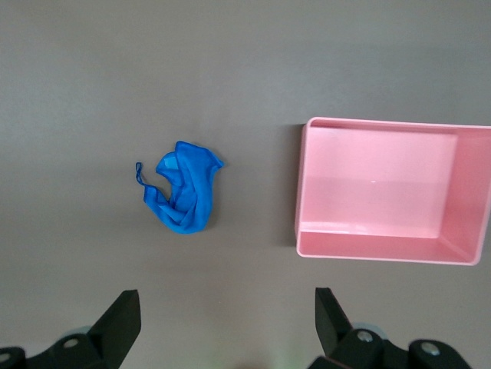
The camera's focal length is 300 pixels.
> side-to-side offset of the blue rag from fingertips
About 95 millimetres left, I think.
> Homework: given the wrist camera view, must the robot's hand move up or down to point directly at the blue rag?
Up from the camera's view.
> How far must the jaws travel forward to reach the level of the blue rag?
I'd say 415 millimetres.
